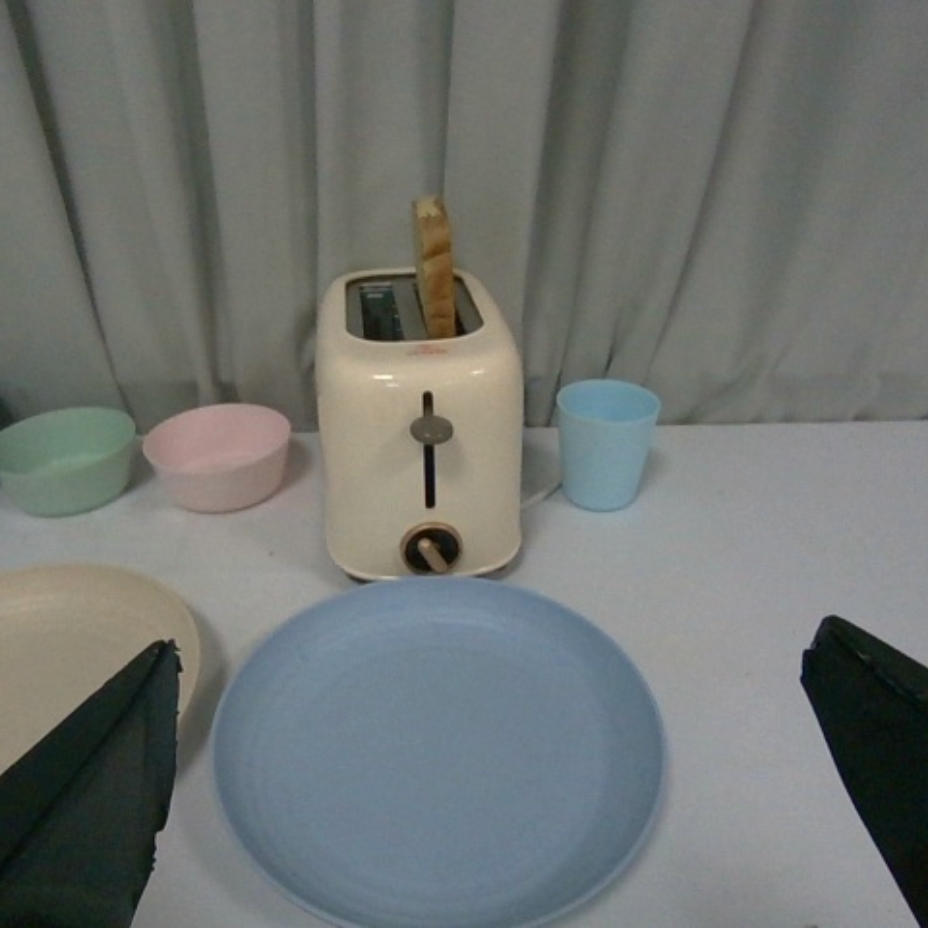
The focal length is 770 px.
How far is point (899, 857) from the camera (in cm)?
8.4
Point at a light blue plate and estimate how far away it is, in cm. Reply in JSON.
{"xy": [437, 743], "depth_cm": 39.8}
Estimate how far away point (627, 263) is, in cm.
61.4
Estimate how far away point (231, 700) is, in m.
0.399
